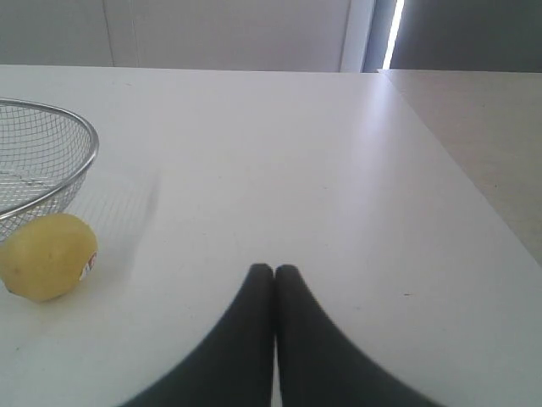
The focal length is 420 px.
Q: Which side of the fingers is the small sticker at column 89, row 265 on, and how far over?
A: Left 14 cm.
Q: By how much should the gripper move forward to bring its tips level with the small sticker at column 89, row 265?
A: 18 cm.
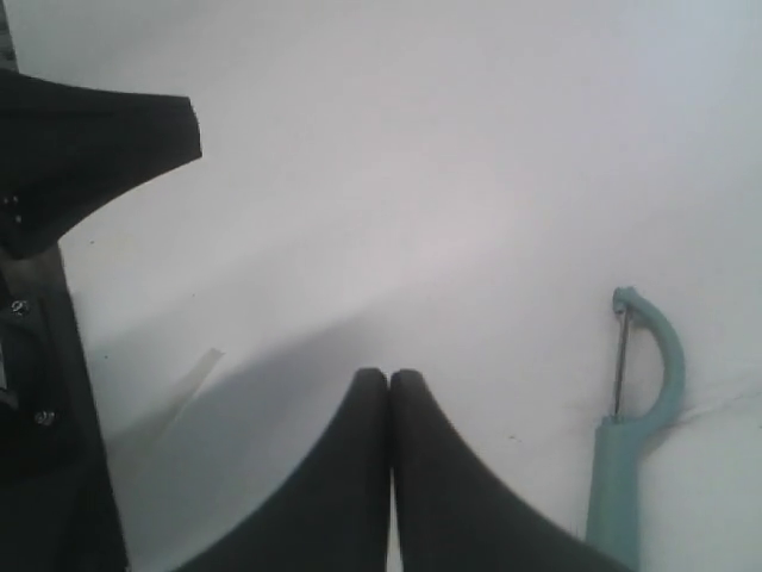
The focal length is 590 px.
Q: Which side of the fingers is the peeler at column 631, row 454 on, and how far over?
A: Right 11 cm.
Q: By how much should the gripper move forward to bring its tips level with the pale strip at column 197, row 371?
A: 19 cm.
